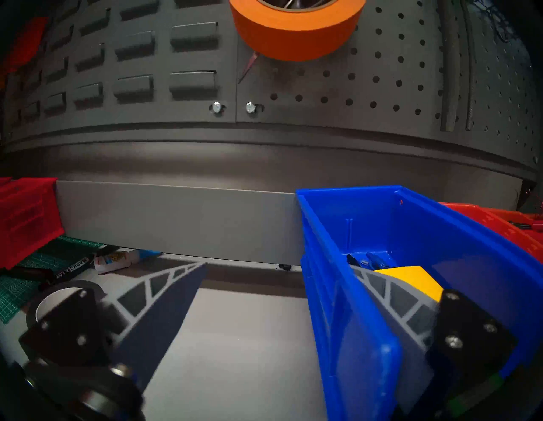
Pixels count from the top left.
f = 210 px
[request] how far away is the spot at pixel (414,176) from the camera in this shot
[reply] 31.0 cm
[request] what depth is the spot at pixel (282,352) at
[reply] 20.5 cm
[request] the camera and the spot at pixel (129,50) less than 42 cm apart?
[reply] yes
